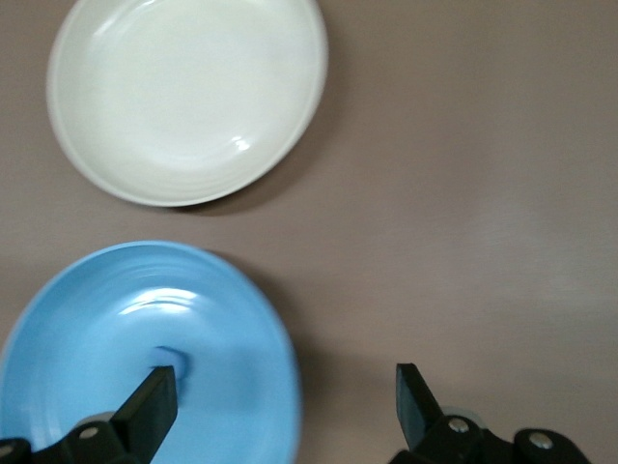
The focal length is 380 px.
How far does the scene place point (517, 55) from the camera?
0.821ft

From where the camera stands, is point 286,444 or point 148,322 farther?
point 148,322

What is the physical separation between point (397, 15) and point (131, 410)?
0.285 metres

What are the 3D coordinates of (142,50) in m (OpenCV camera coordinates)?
(-0.131, -0.142, 0.288)

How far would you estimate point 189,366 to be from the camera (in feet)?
0.791

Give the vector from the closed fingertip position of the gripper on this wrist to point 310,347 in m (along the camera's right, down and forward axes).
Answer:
(0.010, 0.014, 0.078)

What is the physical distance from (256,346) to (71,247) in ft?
0.532

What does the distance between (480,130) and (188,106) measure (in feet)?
0.677

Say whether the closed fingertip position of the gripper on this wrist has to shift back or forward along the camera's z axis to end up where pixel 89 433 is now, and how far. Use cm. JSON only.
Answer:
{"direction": "back", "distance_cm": 6.2}

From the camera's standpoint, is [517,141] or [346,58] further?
[346,58]

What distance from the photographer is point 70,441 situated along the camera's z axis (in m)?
0.100

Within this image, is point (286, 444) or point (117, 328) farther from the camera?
point (117, 328)

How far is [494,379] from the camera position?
0.738ft

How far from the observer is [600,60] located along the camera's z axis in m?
0.242

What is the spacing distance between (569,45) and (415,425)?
265mm

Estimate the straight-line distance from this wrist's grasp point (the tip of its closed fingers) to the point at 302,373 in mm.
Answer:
82

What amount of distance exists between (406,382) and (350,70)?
0.216m

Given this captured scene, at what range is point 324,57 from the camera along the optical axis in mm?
266

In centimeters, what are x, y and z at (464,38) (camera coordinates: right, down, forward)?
(10.7, -13.6, 25.7)

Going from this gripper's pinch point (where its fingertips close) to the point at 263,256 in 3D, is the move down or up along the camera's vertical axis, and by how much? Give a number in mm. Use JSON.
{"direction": "up", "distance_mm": 44}

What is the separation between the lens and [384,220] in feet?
0.812

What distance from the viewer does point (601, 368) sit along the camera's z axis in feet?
0.716

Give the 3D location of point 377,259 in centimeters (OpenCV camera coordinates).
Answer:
(4.3, 1.7, 24.5)

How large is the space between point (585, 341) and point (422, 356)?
9.6 cm

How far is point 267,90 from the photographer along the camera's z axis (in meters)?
0.267
